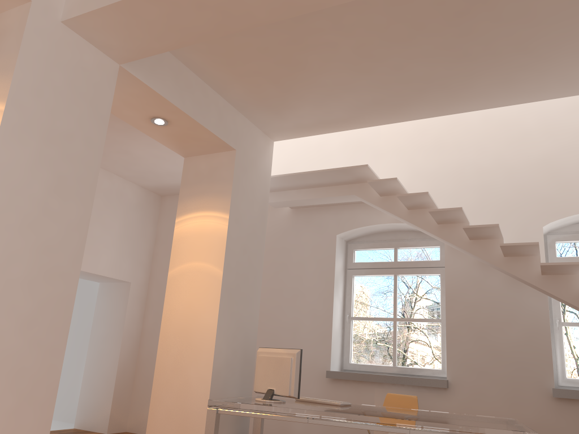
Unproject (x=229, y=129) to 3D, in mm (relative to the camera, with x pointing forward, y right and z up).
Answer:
(4758, -571, 829)

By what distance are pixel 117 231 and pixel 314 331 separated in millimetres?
3063

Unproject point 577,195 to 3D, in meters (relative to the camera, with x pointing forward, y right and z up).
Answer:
(5.13, 2.95, 0.22)

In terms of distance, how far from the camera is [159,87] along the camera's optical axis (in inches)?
154

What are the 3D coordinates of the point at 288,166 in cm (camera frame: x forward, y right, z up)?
(686, -1, 69)

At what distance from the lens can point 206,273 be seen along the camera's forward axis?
4589mm

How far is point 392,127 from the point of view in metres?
6.31

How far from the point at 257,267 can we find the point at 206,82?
1854 mm

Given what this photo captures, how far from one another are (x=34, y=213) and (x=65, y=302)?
568 millimetres

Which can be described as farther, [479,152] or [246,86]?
[479,152]

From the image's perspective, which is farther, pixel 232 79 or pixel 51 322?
pixel 232 79

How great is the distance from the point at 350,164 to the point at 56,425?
6.57 meters

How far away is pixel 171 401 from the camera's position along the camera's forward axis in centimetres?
437

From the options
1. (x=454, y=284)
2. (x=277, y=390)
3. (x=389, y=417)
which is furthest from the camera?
(x=454, y=284)

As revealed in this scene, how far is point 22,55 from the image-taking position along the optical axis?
113 inches

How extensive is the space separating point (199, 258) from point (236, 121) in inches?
53.9

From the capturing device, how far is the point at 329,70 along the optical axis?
13.6 ft

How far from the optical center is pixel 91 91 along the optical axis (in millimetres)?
3306

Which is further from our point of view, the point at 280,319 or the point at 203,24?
the point at 280,319

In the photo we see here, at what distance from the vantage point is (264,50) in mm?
3928

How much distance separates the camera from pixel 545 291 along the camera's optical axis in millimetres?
4454

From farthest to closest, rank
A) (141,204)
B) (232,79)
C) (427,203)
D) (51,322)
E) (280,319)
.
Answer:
(141,204) → (280,319) → (427,203) → (232,79) → (51,322)

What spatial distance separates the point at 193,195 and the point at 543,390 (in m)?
3.85
